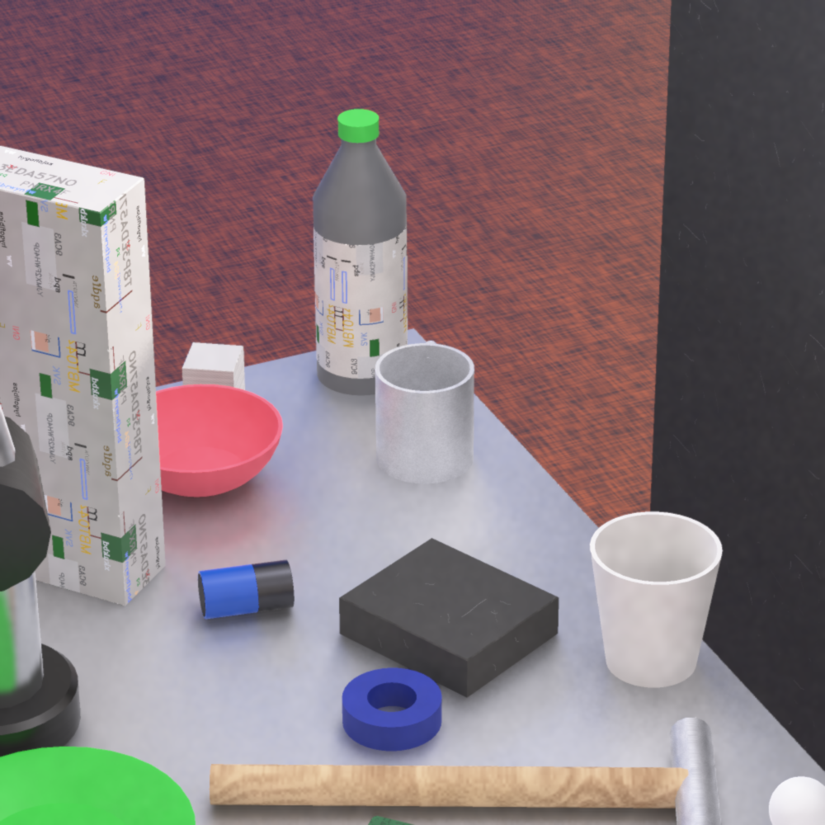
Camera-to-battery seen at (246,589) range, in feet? 6.8 feet
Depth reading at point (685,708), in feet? 6.5 feet
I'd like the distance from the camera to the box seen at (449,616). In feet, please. 6.7 feet
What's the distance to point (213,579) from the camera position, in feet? 6.8 feet
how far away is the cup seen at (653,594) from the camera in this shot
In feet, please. 6.4 feet
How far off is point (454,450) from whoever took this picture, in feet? 7.3 feet
